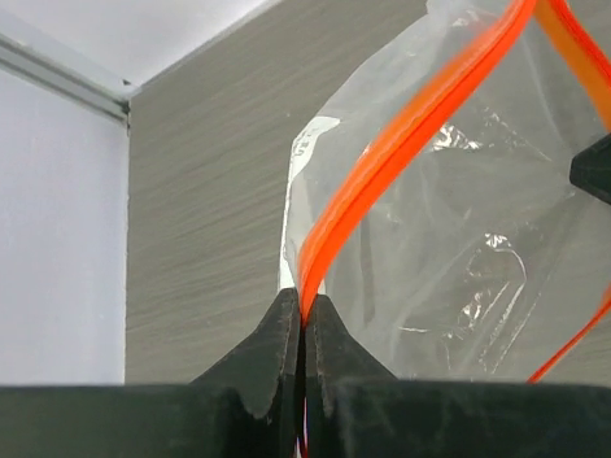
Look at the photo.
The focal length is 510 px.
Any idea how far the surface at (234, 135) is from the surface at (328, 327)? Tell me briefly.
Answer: roughly 0.498 metres
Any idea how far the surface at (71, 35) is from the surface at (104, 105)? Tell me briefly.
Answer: roughly 0.120 metres
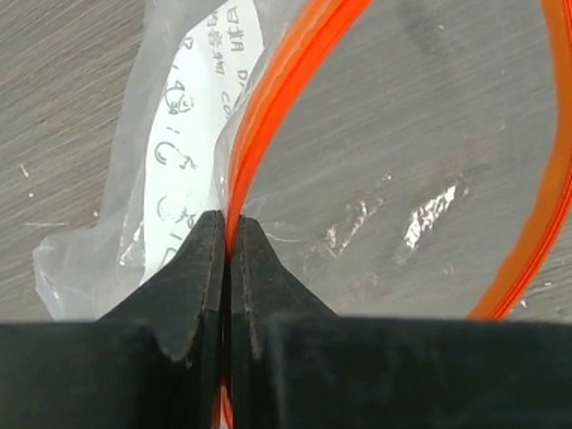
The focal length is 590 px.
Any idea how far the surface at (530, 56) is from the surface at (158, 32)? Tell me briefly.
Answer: roughly 0.197 metres
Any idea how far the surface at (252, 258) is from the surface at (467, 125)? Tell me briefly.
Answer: roughly 0.192 metres
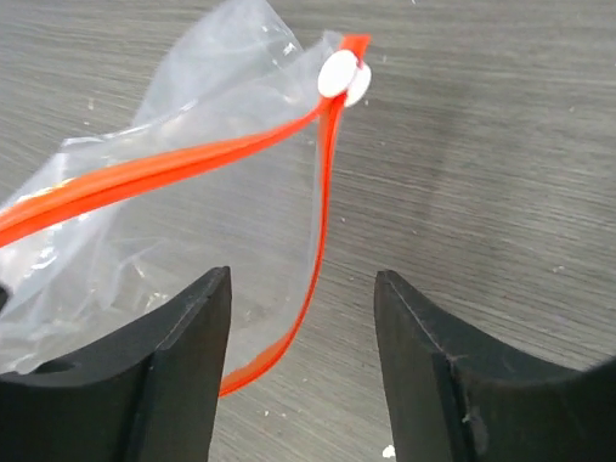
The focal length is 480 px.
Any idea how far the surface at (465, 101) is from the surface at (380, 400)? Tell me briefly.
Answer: roughly 0.168 metres
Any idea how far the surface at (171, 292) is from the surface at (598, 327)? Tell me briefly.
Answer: roughly 0.265 metres
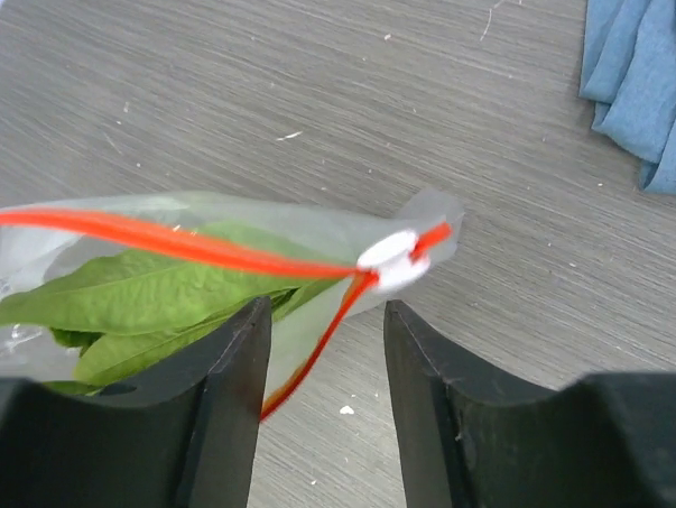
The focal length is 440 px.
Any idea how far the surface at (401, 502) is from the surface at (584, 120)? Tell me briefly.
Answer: roughly 0.323 metres
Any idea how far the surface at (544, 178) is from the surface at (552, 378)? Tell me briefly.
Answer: roughly 0.149 metres
